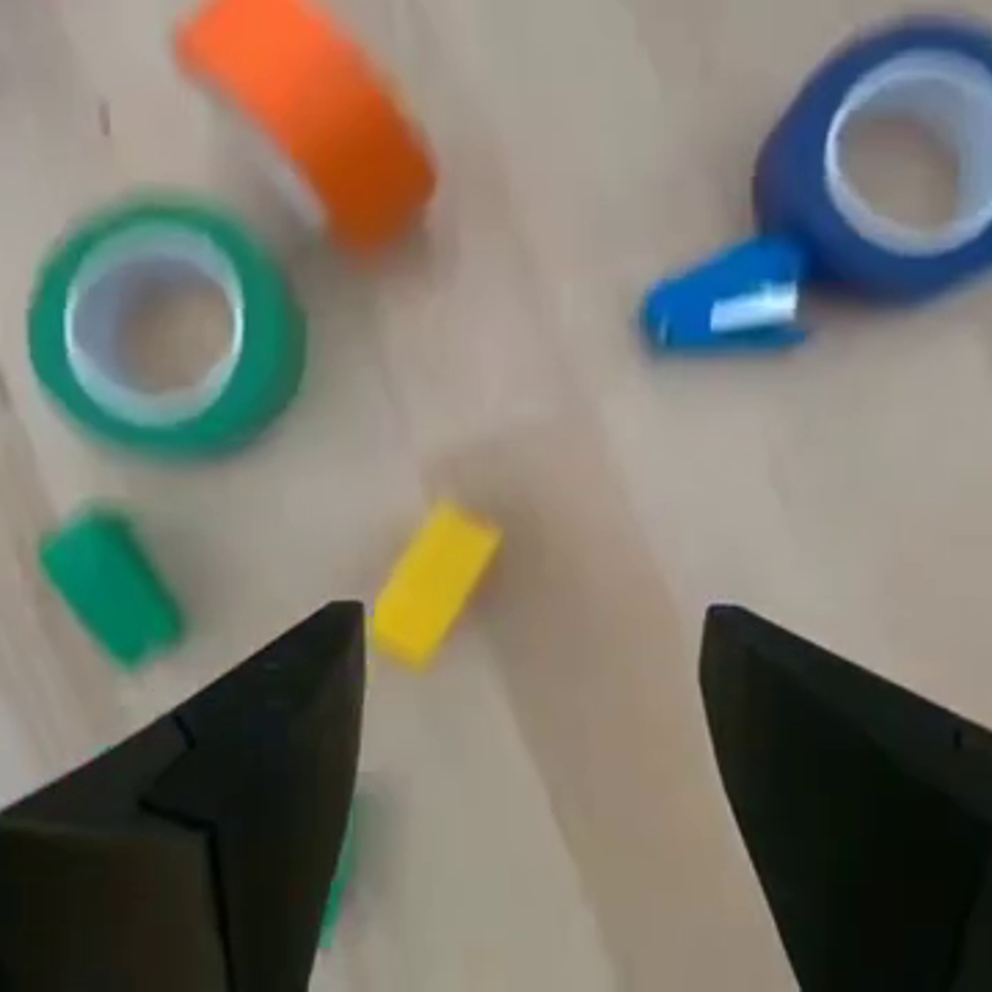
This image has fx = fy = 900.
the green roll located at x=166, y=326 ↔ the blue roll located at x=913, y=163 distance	7.6 inches.
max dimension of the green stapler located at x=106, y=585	1.5 inches.
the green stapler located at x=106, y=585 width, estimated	0.9 inches.
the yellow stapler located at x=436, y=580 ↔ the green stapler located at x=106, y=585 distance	3.1 inches.
